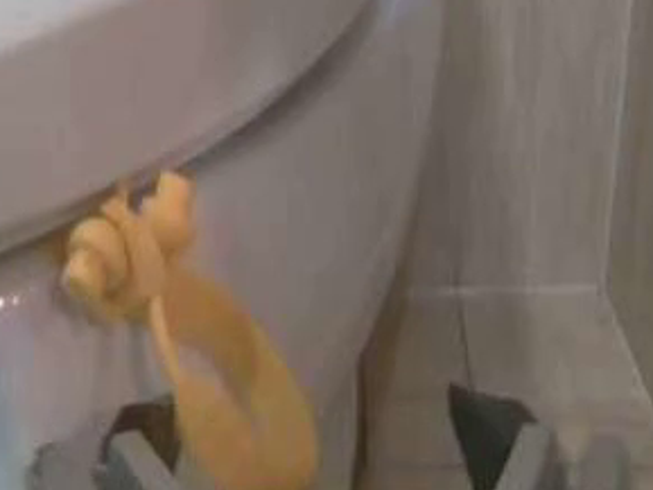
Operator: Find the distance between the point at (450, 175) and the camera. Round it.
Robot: About 89 cm
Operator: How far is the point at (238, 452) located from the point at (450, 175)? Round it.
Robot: About 71 cm
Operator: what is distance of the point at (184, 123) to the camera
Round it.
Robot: About 22 cm
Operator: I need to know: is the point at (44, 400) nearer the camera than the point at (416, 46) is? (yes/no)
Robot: Yes
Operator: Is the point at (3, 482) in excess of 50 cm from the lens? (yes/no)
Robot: No
